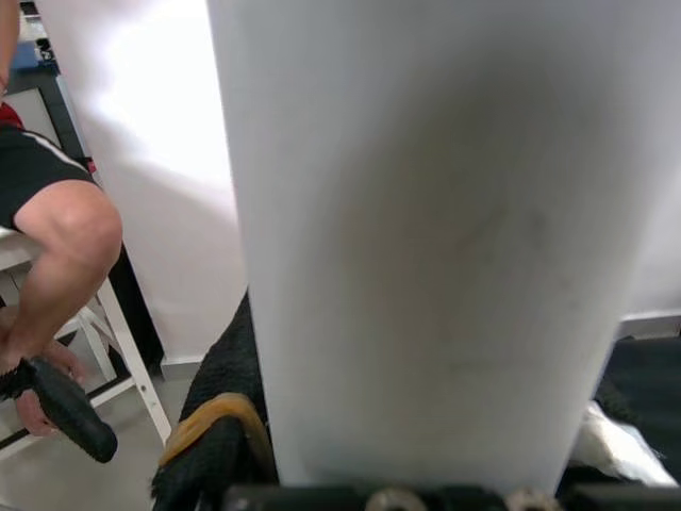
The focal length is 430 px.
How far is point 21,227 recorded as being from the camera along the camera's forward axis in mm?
733

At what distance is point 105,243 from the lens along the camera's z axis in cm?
73.0

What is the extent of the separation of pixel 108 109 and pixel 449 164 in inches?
42.91

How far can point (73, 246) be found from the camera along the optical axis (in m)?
0.718

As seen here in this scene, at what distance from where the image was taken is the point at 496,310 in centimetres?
5.4

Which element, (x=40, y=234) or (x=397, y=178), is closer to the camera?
(x=397, y=178)

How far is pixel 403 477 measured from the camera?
66mm

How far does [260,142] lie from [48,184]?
2.763ft

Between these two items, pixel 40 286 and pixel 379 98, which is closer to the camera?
pixel 379 98

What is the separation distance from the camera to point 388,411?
0.203 feet

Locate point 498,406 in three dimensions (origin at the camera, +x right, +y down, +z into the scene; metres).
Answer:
(0.022, 0.022, 0.061)

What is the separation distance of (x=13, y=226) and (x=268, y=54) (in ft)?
2.918

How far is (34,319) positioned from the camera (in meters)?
0.805

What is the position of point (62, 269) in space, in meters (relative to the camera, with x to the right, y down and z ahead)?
(-0.480, 0.032, 0.739)

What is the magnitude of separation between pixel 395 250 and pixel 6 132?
0.987 metres

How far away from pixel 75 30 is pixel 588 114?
1.091 meters

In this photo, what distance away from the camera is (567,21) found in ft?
0.139

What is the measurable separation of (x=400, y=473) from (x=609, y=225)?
46 mm

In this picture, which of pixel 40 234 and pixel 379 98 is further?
pixel 40 234

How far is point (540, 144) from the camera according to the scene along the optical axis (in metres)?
0.047

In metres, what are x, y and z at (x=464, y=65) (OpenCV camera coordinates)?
(0.013, -0.019, 0.044)
